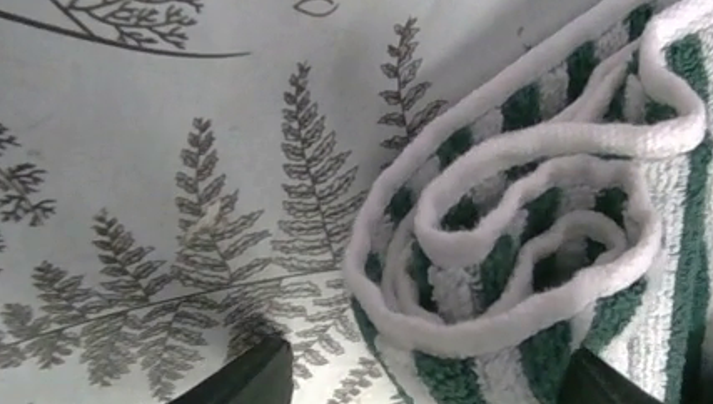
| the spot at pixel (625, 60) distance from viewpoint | 131 mm |
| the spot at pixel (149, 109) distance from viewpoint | 110 mm |
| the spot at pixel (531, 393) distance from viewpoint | 129 mm |
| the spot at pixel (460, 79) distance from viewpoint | 133 mm |
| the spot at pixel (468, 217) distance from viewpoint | 126 mm |
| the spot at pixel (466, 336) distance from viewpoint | 114 mm |
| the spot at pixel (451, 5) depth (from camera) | 124 mm |
